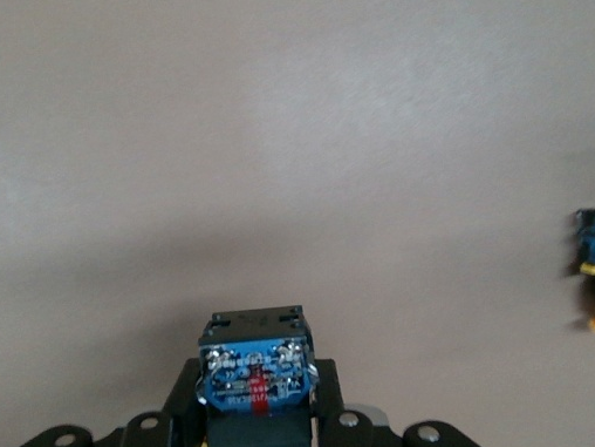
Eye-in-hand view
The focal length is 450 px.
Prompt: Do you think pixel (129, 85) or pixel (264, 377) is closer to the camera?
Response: Of pixel (129, 85) and pixel (264, 377), the one in front from the camera's view is pixel (264, 377).

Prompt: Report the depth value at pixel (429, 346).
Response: From the lens, pixel (429, 346) is about 29.7 cm away.

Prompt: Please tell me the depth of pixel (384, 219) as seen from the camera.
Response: The camera is separated from pixel (384, 219) by 28.7 cm.

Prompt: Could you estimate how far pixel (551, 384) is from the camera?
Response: From where the picture was taken, pixel (551, 384) is about 30.2 cm away.

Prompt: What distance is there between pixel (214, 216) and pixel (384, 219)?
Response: Measured point to point, pixel (214, 216) and pixel (384, 219) are 10.7 cm apart.

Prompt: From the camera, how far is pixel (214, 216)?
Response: The range from the camera to pixel (214, 216) is 28.6 cm.

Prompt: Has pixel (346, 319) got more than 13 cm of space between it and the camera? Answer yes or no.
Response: yes

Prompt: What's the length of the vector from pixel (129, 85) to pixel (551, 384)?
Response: Pixel (551, 384) lies at a distance from pixel (129, 85) of about 33.3 cm.

